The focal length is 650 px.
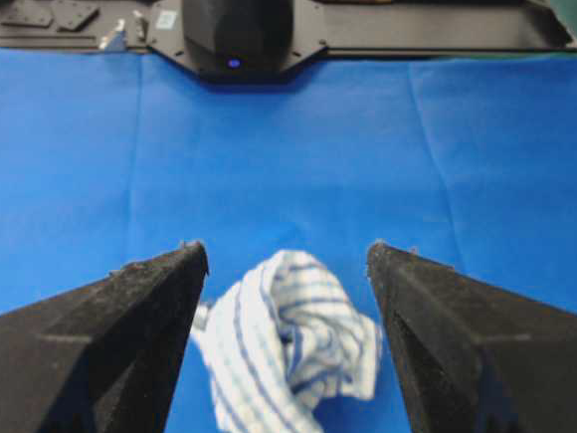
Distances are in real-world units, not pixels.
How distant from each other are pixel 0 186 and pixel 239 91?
249 mm

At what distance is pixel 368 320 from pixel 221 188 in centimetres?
19.6

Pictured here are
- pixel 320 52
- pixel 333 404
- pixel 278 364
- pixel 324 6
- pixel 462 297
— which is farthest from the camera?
pixel 324 6

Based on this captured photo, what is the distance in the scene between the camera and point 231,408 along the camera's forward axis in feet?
1.259

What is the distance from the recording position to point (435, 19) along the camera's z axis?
2.605 feet

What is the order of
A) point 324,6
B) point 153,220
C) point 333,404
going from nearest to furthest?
point 333,404
point 153,220
point 324,6

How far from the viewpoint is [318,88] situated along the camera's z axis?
2.231 ft

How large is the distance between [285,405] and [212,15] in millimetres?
429

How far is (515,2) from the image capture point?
832 millimetres

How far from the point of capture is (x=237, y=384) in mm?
386

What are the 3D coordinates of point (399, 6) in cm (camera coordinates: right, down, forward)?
(13.9, -26.2, 81.4)

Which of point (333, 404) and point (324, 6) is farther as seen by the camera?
point (324, 6)

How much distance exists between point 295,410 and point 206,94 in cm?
38.4

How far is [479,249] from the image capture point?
0.533 metres

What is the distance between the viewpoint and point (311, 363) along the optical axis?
0.391 metres

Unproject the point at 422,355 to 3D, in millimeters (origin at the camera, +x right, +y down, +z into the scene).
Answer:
(27, 28, 130)

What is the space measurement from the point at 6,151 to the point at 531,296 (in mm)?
471

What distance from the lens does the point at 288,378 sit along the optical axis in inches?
15.02

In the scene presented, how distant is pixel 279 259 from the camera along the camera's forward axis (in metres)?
0.422

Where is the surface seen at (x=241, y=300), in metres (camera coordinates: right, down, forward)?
(-0.030, 0.054, 0.414)

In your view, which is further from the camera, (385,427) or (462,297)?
(385,427)

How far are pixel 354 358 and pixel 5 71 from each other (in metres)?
0.491
